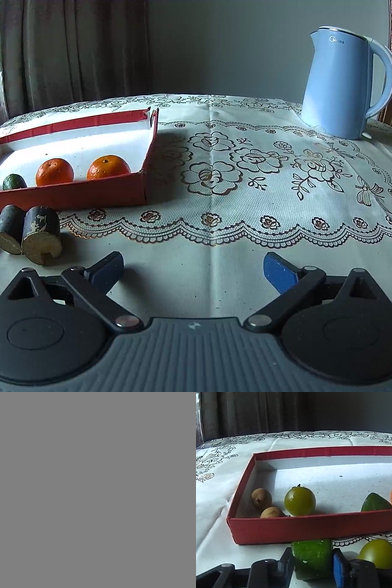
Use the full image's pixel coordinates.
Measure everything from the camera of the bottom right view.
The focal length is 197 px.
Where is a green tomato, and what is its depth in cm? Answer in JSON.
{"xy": [299, 501], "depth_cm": 20.6}
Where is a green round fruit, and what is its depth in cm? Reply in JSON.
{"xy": [378, 553], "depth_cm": 14.1}
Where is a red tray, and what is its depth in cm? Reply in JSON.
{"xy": [345, 528], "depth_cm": 18.5}
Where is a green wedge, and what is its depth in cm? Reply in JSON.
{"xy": [375, 503], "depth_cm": 19.8}
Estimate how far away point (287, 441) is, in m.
0.487
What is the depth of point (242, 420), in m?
0.731
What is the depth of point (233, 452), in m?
0.459
